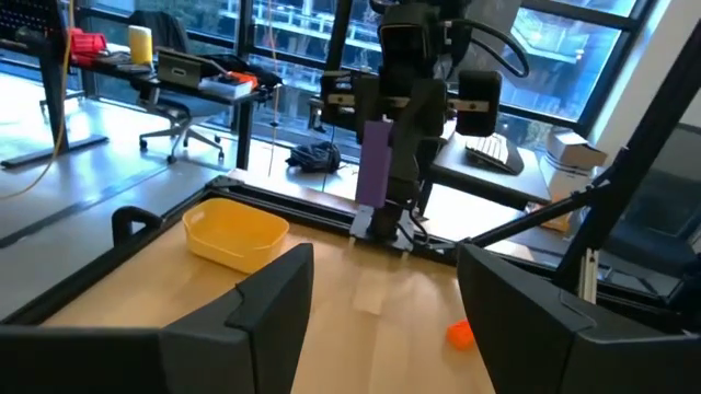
> Need to know the nearer one: point 106,21 or point 395,310.
point 395,310
> Which is closer: point 220,29, point 230,207?
point 230,207
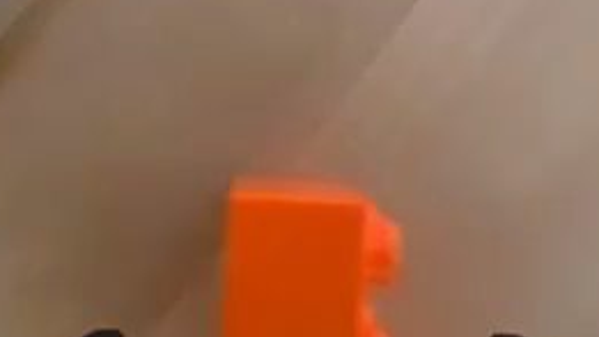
> Need to know the nearer one: point 278,209 or point 189,253.
point 278,209
> Which is closer: point 294,244, point 306,79?
point 294,244
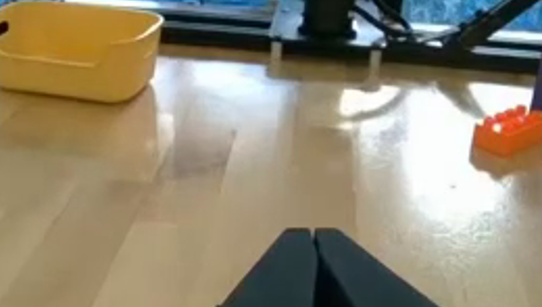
> Which is closer: point 426,287, point 240,78?
point 426,287
